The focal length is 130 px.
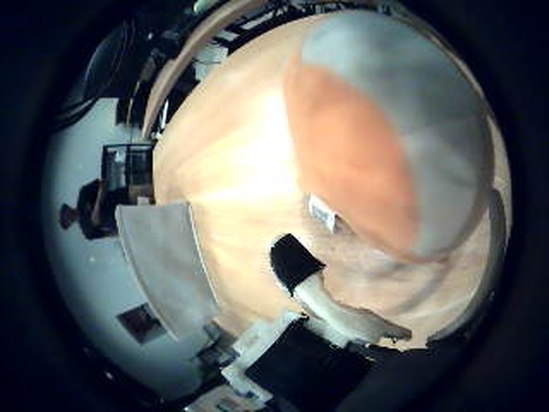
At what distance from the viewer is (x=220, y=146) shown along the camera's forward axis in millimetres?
181

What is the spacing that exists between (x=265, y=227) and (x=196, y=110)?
0.910 ft

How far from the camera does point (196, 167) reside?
22.8 cm

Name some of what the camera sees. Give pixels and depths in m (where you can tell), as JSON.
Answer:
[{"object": "toy", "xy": [386, 146]}, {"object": "pale grey container", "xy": [165, 266], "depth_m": 0.195}]

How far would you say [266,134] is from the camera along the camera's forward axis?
5.37 inches

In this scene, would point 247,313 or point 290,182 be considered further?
point 247,313

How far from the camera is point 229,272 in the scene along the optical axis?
221 mm

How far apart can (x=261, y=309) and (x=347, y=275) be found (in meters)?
0.17

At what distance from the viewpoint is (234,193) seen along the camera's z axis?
0.18 meters

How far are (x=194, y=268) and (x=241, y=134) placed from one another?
0.29m

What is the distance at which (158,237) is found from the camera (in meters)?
0.19

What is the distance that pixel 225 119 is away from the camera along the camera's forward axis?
0.17 meters

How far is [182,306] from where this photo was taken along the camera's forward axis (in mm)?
201

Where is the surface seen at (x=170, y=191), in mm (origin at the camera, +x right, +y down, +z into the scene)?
(-312, -34, 337)

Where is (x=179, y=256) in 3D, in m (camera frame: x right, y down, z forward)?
(-0.194, 0.114, 0.224)

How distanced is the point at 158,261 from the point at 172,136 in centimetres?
34.1

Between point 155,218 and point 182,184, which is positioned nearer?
point 155,218

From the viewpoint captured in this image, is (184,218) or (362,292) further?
(184,218)
